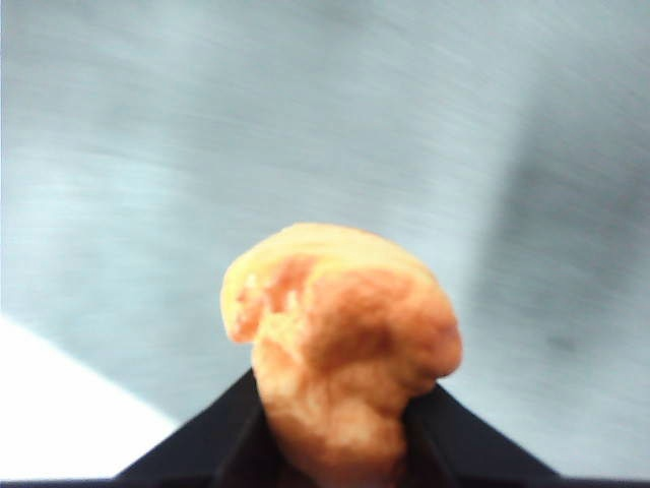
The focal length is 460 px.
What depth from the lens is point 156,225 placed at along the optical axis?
319mm

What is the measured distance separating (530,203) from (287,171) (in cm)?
13.3

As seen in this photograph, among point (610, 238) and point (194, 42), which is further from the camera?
point (194, 42)

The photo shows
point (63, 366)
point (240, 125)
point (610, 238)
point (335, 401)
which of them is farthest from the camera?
point (63, 366)

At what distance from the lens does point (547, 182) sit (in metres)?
0.201

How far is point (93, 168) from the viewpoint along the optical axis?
35.3 centimetres

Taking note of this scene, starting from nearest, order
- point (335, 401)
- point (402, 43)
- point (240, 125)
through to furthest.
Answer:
point (335, 401), point (402, 43), point (240, 125)

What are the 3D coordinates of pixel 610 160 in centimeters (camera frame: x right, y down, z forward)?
(11.4, -3.4, 18.9)

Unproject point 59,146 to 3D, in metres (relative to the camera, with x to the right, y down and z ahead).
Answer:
(-0.223, -0.078, 0.374)

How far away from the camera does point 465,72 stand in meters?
0.218

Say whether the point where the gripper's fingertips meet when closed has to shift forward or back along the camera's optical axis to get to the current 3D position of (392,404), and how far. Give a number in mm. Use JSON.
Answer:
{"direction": "back", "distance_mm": 43}

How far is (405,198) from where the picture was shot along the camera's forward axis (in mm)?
232

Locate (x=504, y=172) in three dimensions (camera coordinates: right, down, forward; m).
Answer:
(0.078, -0.032, 0.210)

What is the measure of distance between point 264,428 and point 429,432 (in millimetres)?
31

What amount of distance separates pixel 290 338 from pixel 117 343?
0.303 meters

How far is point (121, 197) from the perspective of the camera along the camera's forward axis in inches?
13.27

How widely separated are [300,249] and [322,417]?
0.101 ft

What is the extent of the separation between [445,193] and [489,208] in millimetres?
22

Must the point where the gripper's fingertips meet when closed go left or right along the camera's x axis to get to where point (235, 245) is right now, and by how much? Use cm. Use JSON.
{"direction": "left", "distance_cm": 6.2}

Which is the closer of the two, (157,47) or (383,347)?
(383,347)

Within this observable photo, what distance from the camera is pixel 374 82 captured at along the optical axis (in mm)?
241

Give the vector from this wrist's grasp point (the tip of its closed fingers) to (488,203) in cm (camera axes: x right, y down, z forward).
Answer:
(7.1, -4.8, 9.0)

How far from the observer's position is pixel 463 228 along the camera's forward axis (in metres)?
0.218

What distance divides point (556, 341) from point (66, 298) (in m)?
0.352

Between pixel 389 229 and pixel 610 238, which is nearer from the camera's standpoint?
pixel 610 238

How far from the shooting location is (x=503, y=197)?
0.688 feet

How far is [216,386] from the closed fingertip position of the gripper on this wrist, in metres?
0.192
